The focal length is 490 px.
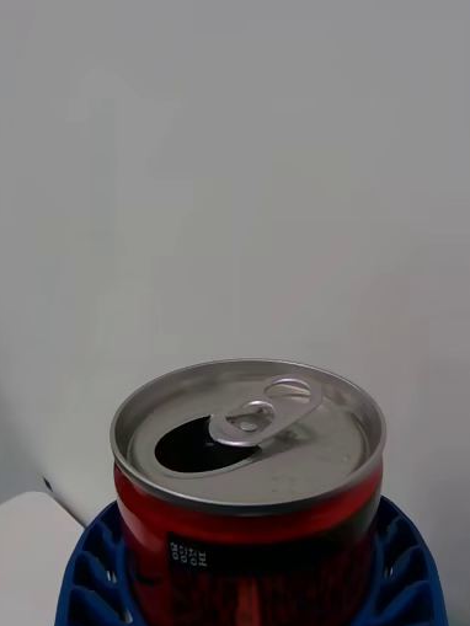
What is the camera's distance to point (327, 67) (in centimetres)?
19.1

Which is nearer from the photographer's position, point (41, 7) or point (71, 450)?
point (41, 7)

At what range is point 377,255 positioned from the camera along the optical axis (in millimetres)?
200

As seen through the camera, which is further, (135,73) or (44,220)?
(44,220)

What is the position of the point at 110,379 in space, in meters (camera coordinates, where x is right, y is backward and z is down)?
(-0.114, -0.442, 0.061)

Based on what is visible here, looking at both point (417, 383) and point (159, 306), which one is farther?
point (159, 306)

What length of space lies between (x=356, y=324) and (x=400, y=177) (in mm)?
67

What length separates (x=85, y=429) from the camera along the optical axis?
1.759 feet

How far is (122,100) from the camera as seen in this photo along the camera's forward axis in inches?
11.61

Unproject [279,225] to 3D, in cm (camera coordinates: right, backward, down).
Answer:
(2.2, -23.4, -4.2)

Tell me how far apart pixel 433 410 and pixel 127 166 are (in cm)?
23.2

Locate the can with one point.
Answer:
(249,519)

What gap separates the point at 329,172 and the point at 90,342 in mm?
310

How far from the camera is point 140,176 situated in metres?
0.306

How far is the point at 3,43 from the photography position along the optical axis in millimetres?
386

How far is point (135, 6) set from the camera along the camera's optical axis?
0.857ft

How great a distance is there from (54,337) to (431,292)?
0.423 m

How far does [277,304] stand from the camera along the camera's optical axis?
0.827ft
